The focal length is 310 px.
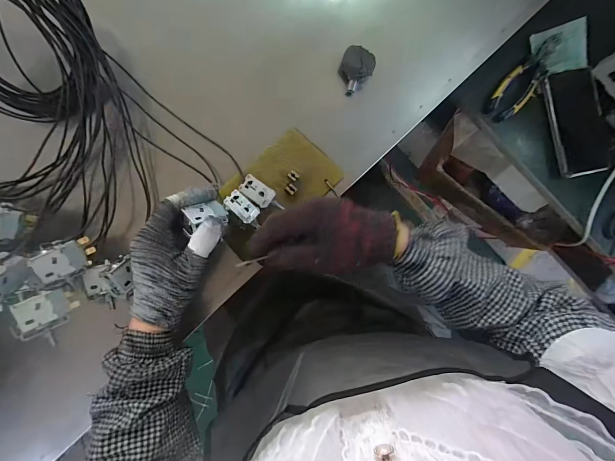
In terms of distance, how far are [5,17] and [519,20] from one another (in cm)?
64.2

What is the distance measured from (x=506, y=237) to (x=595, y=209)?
0.15 meters

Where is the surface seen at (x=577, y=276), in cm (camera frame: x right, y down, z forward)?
(59.5, 10.2, 68.4)

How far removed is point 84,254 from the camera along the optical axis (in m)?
0.35

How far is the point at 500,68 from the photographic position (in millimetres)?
473

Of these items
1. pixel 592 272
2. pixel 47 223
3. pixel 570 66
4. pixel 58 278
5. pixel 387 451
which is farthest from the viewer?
pixel 592 272

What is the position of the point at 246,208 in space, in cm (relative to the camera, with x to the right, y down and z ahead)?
(-7.0, -2.5, 35.4)

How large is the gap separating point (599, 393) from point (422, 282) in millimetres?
144

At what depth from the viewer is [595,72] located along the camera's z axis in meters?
0.49

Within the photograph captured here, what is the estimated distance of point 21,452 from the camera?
78.9 cm

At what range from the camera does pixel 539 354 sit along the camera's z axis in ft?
0.91

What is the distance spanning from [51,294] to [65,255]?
0.04 metres

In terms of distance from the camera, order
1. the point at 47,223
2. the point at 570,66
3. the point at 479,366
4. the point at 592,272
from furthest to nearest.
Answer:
1. the point at 592,272
2. the point at 570,66
3. the point at 47,223
4. the point at 479,366

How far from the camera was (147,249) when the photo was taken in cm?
30.5

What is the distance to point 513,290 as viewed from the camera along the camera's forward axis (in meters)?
0.31

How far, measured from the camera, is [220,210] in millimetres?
352

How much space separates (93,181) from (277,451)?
0.37 metres

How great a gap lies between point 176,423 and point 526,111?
65.1 centimetres

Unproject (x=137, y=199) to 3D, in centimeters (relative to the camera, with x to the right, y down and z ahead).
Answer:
(-22.8, -4.2, 41.5)

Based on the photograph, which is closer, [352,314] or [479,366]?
[479,366]

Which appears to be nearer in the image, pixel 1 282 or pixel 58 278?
pixel 1 282

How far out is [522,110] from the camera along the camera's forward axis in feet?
1.64

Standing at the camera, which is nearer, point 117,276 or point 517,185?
point 117,276
